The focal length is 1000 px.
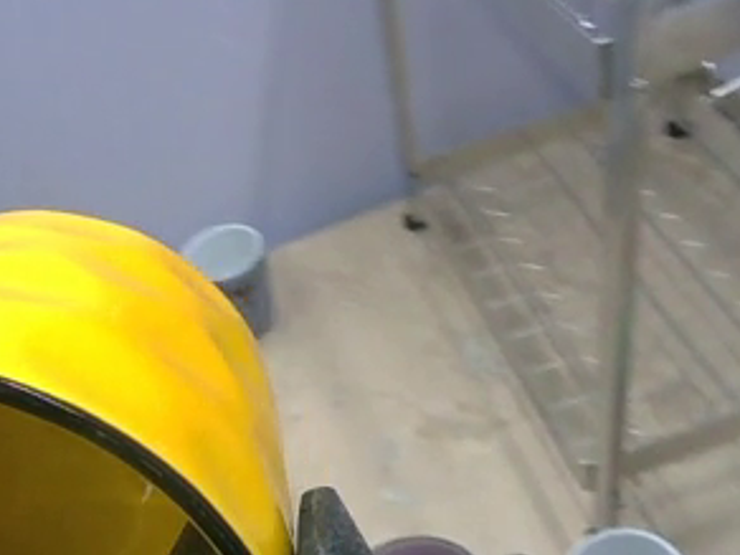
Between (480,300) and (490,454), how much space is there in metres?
0.165

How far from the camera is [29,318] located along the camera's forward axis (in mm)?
116

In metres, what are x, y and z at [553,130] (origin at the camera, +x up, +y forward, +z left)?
(0.132, 0.954, -0.167)

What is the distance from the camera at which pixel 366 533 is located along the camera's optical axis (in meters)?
0.706

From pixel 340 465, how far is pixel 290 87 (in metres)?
0.358

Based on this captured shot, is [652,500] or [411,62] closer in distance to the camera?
[652,500]

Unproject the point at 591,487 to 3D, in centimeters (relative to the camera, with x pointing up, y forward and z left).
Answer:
(-13.4, 63.5, -14.0)

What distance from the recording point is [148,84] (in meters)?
0.870

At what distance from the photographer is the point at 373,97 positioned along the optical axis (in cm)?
96.1

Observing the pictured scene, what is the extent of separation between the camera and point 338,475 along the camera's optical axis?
0.749 metres

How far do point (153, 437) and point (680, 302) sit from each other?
76.7cm

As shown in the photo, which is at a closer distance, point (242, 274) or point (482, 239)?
point (242, 274)

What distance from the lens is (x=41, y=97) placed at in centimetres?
84.3

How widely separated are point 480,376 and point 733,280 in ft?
0.719

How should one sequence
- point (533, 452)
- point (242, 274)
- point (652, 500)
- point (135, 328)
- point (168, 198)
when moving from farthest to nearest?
point (168, 198) > point (242, 274) > point (533, 452) > point (652, 500) > point (135, 328)

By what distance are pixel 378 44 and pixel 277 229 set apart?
20.4 cm

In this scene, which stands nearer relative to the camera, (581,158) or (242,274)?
(242,274)

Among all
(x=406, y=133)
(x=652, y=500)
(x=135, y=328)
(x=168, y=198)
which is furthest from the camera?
(x=168, y=198)

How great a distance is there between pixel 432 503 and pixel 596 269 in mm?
269

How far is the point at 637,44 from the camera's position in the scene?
422 mm

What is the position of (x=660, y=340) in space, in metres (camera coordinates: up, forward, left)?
(-0.051, 0.796, -0.224)

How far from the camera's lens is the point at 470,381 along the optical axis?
0.797 metres

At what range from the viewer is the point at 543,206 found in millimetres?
942
